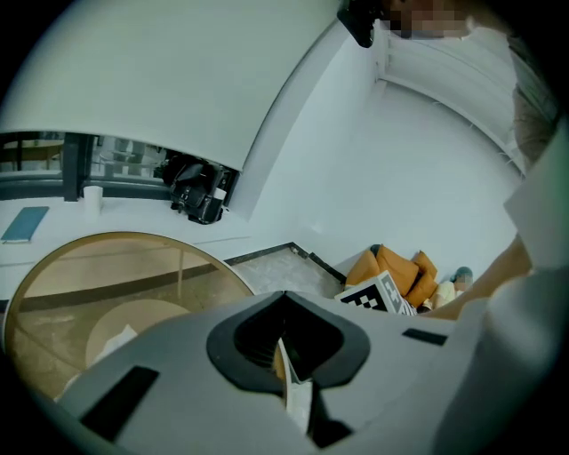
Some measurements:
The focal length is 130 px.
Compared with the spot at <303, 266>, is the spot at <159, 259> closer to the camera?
Yep.
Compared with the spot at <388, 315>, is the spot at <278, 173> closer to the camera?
Nope.
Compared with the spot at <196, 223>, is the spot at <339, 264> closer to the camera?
Nope.
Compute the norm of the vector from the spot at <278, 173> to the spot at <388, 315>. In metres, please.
~0.853m.
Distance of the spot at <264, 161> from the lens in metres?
~0.758m.
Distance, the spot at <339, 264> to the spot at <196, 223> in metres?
~1.543m.
